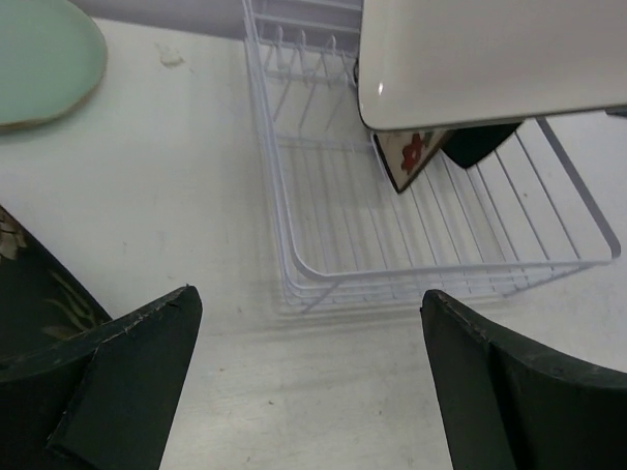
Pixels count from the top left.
**Question:** With col = 1 - int(2 * x / width), which index would the dish rack at (x=509, y=225) get, column 1 or column 0?
a. column 0
b. column 1
**Answer:** a

**Question:** If the dish rack at (x=509, y=225) gets towed away from the middle of the image, which side goes first, right or left?
a. left
b. right
**Answer:** b

